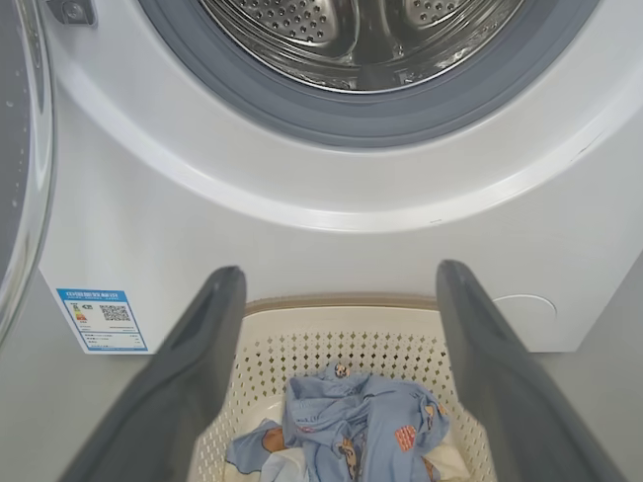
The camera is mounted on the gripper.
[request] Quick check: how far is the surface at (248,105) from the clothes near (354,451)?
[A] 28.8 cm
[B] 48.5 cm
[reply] A
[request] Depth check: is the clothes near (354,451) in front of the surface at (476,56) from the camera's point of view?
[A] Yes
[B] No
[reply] B
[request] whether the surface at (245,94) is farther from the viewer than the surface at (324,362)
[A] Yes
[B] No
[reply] B
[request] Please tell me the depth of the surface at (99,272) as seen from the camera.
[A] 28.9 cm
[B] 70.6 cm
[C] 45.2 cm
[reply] C
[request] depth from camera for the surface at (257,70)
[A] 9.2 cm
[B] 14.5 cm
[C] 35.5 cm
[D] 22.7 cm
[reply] C
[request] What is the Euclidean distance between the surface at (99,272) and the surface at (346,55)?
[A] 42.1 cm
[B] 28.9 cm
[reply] B
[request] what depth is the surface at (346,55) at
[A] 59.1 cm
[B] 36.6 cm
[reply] B
